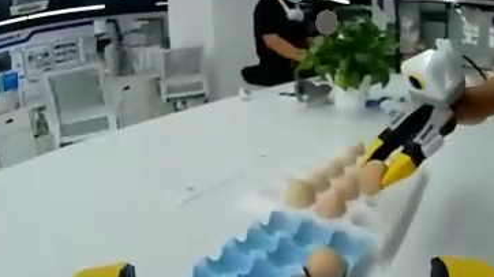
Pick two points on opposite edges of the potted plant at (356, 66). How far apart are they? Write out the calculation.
True span ~ 24.1 cm
Opposite edges: (325, 35), (375, 84)
Span in pixels = sqrt((375 - 325)**2 + (84 - 35)**2) = 70 px
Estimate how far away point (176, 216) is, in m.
0.43
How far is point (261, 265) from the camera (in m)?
0.29
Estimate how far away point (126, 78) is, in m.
2.77
